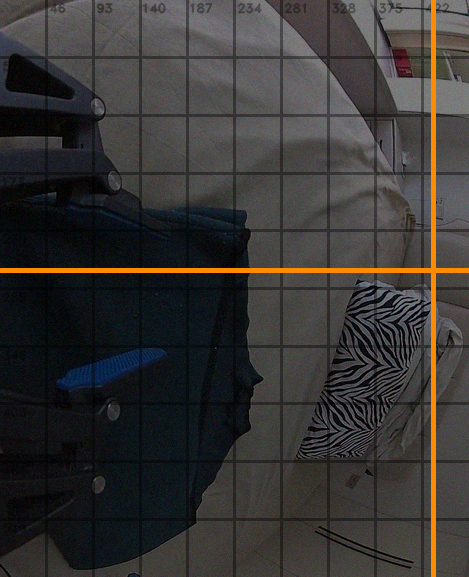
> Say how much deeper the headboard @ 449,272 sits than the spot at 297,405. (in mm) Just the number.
663
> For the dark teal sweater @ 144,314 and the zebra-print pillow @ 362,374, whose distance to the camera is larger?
zebra-print pillow
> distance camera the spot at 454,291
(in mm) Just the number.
1183
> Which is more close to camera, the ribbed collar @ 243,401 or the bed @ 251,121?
bed
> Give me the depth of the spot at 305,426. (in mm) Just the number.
657
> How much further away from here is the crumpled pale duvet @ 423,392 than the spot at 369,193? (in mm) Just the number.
111
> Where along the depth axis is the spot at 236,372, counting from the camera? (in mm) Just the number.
319
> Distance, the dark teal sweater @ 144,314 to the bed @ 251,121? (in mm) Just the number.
221
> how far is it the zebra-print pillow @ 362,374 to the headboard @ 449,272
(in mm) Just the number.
1141
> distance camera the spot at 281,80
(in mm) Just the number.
257
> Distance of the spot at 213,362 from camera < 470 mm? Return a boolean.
True
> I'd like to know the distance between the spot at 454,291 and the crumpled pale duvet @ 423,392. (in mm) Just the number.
891
